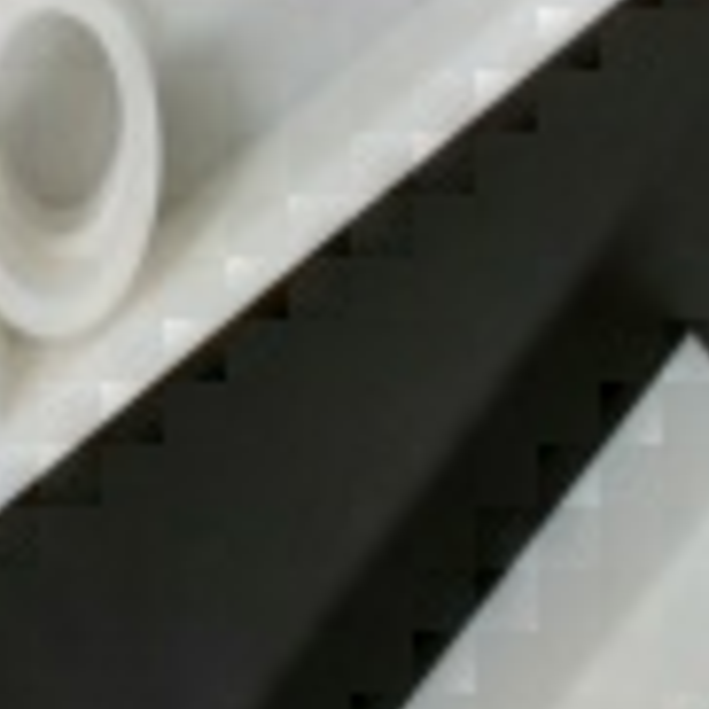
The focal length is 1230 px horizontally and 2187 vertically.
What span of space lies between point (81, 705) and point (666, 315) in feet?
0.383

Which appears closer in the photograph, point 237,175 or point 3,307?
point 3,307

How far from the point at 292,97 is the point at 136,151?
0.120ft

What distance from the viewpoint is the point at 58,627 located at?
0.227 metres

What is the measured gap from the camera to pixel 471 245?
22.9cm

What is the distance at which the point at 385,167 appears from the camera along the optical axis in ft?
0.631

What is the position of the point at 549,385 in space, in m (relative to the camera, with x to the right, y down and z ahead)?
(0.036, 0.003, 0.237)

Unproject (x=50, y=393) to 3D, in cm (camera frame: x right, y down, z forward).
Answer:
(-4.8, 0.3, 18.9)

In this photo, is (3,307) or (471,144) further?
(471,144)

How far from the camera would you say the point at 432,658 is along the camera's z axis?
242 millimetres

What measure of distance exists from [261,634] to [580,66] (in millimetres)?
83

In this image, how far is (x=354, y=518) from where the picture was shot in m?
0.234

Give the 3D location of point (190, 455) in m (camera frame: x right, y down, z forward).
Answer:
(-0.030, 0.011, 0.226)

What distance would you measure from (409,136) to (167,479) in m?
0.063

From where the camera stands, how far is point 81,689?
0.230 meters

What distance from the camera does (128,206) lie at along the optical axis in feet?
0.622

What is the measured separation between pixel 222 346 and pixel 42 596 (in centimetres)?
4.3

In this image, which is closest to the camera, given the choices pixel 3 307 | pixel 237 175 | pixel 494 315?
pixel 3 307

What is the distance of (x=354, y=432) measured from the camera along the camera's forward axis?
0.231m

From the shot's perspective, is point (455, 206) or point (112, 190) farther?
point (455, 206)

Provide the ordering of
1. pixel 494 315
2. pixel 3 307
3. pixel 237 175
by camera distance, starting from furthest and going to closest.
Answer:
pixel 494 315 > pixel 237 175 > pixel 3 307

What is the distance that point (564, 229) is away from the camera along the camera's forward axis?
0.232 m
